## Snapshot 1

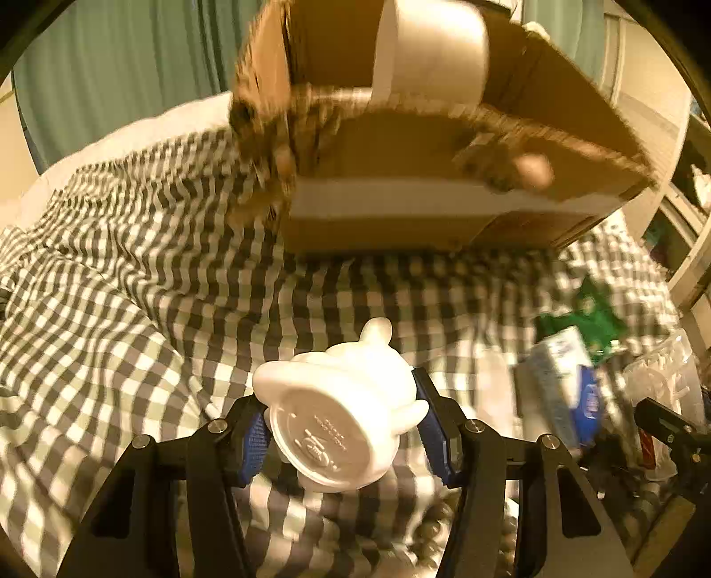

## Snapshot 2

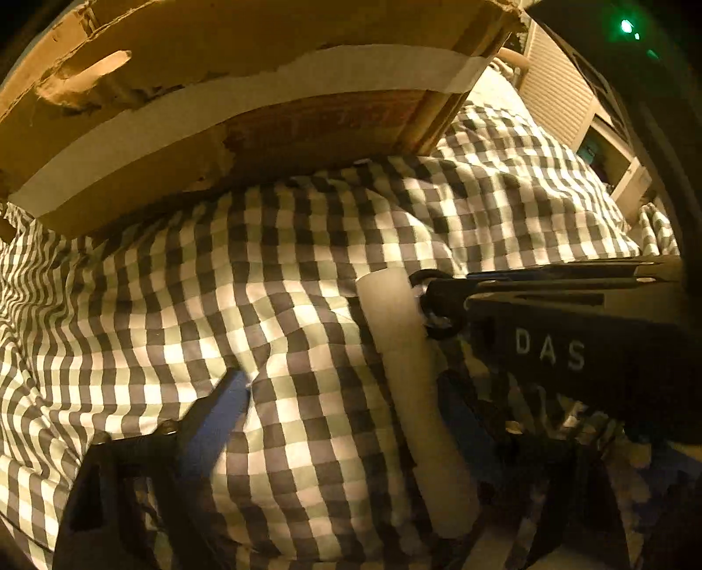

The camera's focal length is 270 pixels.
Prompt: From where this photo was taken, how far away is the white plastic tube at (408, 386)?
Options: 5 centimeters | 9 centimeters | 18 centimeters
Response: 9 centimeters

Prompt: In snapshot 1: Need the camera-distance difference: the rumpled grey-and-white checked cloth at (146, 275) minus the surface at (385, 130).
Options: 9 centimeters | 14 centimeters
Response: 9 centimeters

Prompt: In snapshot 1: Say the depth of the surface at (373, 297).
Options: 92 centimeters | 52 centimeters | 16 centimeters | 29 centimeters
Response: 16 centimeters

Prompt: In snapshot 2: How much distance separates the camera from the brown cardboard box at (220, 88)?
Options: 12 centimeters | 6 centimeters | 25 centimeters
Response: 6 centimeters

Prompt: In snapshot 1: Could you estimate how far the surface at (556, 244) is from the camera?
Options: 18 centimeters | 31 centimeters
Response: 18 centimeters

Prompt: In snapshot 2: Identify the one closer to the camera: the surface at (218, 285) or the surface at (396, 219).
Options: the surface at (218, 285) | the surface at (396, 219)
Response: the surface at (218, 285)

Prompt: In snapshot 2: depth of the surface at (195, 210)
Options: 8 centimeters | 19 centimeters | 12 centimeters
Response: 12 centimeters

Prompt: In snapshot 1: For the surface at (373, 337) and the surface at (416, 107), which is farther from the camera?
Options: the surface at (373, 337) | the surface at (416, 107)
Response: the surface at (373, 337)

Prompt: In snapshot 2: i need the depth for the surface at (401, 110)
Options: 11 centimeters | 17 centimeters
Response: 11 centimeters

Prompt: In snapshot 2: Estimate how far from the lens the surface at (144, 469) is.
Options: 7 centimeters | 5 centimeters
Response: 5 centimeters

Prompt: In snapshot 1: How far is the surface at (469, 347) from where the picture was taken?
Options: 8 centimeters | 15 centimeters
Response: 15 centimeters

